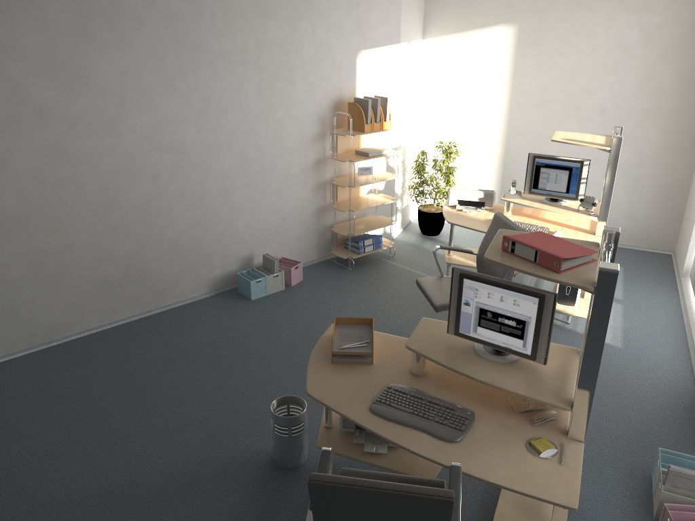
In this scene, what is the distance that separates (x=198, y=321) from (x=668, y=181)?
503cm

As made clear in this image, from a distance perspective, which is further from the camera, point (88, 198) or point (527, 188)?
point (527, 188)

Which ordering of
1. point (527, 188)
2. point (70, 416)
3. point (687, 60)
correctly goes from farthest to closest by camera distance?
point (687, 60) → point (527, 188) → point (70, 416)

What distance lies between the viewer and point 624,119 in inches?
250

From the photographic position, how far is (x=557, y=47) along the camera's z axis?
20.8ft

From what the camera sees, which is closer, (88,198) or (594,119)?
(88,198)

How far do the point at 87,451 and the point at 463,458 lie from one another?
237 centimetres

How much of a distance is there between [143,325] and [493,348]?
3212 mm

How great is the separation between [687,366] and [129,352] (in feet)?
14.0

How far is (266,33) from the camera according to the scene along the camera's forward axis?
5171mm

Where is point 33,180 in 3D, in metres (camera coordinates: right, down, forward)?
(-2.26, -0.57, 4.33)

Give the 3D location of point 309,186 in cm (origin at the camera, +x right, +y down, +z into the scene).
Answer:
(-38, -73, 599)

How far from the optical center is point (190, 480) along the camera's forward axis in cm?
343

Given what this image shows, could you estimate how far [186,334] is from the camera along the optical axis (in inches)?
195

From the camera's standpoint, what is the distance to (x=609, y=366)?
4.55 metres

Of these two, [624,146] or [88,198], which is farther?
[624,146]

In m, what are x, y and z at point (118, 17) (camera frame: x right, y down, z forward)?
(-1.66, -1.76, 4.36)

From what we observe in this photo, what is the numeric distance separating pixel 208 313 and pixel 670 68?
511 centimetres

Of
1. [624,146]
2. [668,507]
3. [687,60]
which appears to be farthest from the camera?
[624,146]

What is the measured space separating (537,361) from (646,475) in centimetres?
128

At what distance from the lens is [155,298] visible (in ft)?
17.3

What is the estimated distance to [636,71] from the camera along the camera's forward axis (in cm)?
614

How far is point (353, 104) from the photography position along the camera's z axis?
5755 mm
